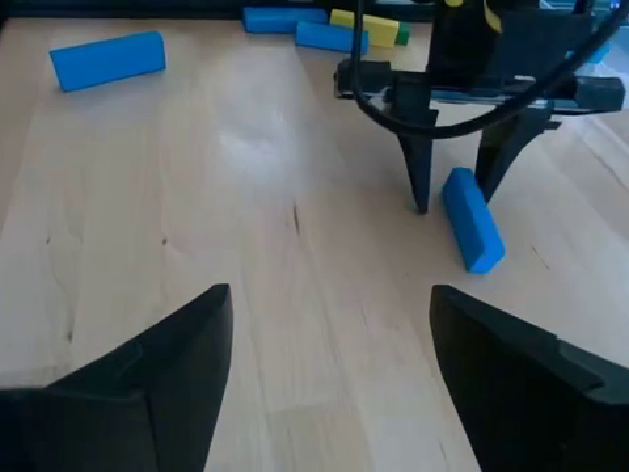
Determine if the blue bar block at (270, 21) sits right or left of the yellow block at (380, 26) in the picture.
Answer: left
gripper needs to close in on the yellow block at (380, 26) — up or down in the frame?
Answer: up
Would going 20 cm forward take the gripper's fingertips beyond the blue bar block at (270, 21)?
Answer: no
